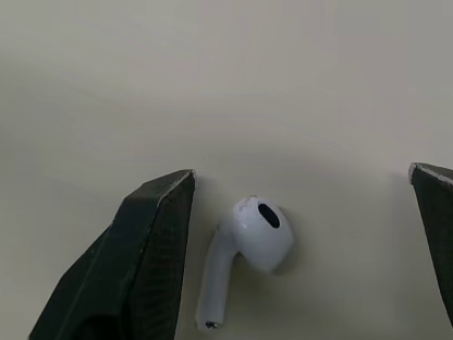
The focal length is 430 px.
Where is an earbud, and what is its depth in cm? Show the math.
Pixel: (257, 232)
Edges: (196, 315), (277, 208)
Span in the image = sqrt((277 - 196)^2 + (315 - 208)^2) = 134 px
Actual span: about 2.9 cm
Depth = focal length * actual span / span in the image = 430 * 2.9 / 134 = 9.3 cm
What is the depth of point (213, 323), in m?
0.090
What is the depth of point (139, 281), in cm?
6.4
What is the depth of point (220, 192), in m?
0.103
